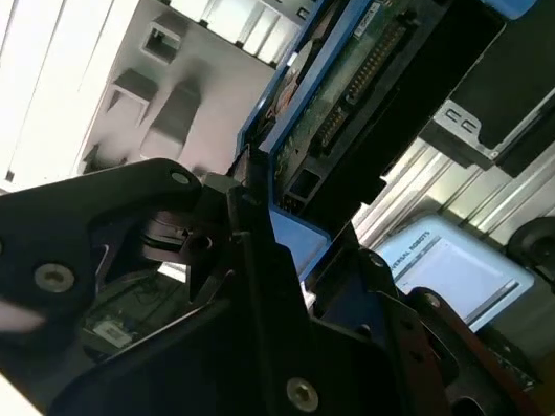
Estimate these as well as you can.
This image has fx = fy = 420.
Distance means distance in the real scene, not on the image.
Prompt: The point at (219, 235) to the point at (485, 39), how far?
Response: roughly 8.9 cm

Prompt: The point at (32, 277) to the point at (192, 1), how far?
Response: roughly 38.9 cm

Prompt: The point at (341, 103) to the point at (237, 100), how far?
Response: roughly 33.1 cm

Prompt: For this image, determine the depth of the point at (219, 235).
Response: roughly 11.6 cm

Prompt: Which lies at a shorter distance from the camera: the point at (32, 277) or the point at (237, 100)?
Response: the point at (32, 277)

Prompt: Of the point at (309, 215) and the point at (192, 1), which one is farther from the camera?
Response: the point at (192, 1)

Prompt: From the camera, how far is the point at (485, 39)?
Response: roughly 11.1 cm

